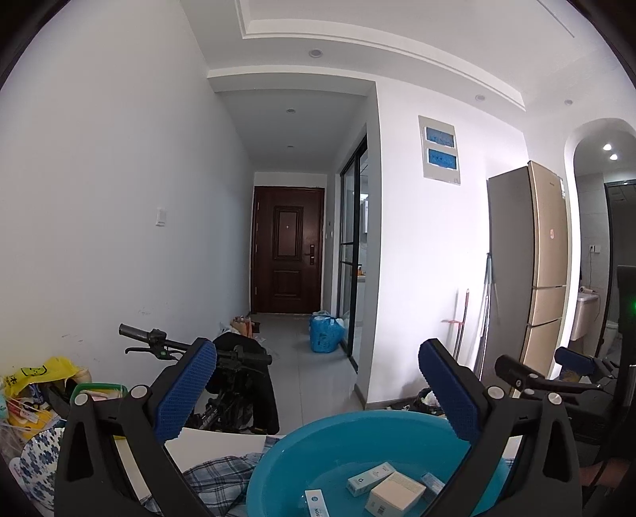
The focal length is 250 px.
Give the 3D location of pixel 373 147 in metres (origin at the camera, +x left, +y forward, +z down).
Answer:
(-0.394, 1.542, -0.851)

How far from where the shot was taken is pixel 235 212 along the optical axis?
2.82m

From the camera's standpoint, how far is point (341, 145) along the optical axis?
2748 millimetres

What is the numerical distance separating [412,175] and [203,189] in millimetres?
1528

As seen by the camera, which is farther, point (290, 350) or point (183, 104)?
point (290, 350)

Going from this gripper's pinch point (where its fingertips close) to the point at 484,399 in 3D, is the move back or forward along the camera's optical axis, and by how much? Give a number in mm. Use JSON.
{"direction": "back", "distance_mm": 69}

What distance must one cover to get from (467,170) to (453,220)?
17.47 inches

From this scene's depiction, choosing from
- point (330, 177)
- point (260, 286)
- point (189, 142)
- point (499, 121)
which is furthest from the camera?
point (260, 286)

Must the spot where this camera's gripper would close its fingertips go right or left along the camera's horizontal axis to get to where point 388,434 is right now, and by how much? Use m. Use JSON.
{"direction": "right", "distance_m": 0.122}

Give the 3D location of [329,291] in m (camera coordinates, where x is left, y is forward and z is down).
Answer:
(-0.170, 3.509, 0.330)

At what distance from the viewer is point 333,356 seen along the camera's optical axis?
8.363ft

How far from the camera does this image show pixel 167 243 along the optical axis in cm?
120.3

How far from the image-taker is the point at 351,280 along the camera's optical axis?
2.60 meters

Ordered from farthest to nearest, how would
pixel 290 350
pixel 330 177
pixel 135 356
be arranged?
pixel 330 177 > pixel 290 350 > pixel 135 356

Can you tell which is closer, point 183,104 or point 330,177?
point 183,104

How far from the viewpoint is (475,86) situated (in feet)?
3.92

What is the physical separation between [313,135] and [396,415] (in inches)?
111.37

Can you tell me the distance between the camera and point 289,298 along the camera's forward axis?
13.629 ft

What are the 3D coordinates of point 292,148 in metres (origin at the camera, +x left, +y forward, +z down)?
(0.336, 2.990, -1.603)

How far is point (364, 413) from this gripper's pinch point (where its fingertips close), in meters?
0.33

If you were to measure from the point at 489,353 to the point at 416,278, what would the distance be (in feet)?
2.98

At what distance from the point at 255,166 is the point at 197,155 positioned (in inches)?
93.42

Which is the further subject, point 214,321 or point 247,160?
point 247,160

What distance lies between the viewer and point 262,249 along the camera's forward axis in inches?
159.54

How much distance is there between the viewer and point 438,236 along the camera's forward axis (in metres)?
1.49

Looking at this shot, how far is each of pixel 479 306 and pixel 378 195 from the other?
114.4cm

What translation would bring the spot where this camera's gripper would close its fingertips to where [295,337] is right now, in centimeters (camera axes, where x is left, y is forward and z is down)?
(28.7, 298.1, 85.8)
